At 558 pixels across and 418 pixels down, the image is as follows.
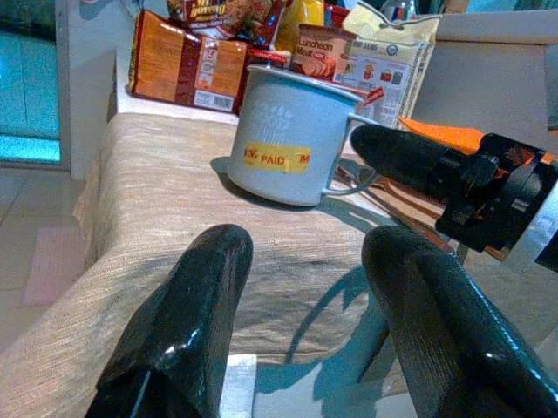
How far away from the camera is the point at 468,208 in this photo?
0.192 m

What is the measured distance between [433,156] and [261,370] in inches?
8.08

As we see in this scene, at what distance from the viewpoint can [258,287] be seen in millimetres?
214

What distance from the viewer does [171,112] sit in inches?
20.61

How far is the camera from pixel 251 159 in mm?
245

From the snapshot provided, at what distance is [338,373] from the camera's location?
0.333 m

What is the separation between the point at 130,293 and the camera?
0.173 metres

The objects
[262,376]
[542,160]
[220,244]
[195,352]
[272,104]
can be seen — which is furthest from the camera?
[262,376]

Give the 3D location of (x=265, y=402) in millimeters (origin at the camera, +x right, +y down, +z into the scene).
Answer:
(-14, 170, 310)

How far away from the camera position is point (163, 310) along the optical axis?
6.5cm

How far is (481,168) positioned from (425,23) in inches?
20.41

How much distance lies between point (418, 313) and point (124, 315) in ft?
0.496

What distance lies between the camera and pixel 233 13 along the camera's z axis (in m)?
0.549

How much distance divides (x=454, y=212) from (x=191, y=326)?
0.177m

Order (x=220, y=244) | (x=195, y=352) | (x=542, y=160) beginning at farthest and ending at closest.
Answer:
(x=542, y=160)
(x=220, y=244)
(x=195, y=352)

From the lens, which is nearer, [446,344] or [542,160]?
[446,344]

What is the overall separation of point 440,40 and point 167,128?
1.845ft

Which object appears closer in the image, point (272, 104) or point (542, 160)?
point (542, 160)

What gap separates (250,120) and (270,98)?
0.073 feet

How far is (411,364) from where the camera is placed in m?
0.078

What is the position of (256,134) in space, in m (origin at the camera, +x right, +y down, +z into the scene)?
(-0.017, -0.050, 0.238)

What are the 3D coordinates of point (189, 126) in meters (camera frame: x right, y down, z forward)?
(-0.112, -0.100, 0.432)

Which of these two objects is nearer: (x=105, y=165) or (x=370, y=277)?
(x=370, y=277)
